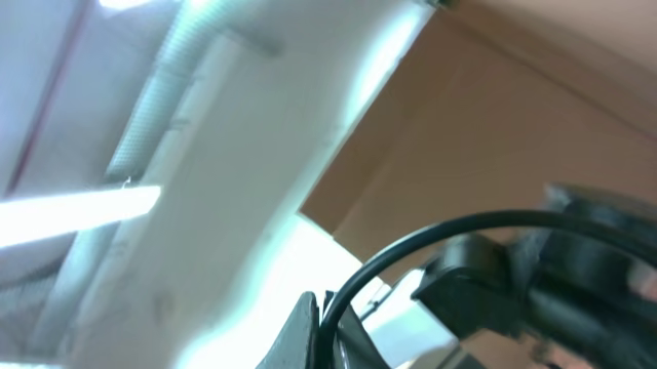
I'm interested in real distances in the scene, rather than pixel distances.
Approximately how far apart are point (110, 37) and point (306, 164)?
139.1cm

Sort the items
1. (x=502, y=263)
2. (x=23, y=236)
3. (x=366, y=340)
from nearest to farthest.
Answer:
1. (x=366, y=340)
2. (x=502, y=263)
3. (x=23, y=236)

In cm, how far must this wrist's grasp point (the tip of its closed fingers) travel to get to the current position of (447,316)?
21.2

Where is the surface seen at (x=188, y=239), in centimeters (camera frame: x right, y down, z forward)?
(-111.0, 45.1, 269.5)

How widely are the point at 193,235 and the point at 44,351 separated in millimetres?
1422

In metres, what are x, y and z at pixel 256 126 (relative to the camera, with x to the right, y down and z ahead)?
(-0.512, -0.425, 2.471)

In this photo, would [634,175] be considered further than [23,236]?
No

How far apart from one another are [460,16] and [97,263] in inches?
121.92

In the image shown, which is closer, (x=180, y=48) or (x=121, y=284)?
(x=180, y=48)

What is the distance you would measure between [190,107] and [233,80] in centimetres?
43.3

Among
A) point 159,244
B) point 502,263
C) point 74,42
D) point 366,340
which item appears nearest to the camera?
point 366,340

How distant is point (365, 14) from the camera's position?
2187mm

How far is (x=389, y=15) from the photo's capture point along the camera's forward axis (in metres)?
2.140

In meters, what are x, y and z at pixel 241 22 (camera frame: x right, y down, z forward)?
(-0.620, -1.205, 2.462)

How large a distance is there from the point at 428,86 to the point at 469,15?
0.205m

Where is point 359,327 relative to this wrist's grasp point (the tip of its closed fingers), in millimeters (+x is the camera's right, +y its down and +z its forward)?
(7, -5, -25)

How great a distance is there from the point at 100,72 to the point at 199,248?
4.669 ft

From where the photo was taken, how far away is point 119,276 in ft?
9.473

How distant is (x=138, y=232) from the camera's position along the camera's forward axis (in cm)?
281.9

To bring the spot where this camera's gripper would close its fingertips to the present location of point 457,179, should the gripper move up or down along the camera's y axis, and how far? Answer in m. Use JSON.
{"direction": "up", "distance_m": 0.045}

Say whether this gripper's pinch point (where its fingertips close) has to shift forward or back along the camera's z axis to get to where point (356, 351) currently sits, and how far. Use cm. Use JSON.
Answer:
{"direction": "back", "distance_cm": 3.5}

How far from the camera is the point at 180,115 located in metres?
2.610

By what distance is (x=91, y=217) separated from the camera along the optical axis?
2.204 metres

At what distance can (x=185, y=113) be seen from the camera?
8.688 ft

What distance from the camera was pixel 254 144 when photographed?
248.5 cm

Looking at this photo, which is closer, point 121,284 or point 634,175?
point 634,175

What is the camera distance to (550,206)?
24.1 cm
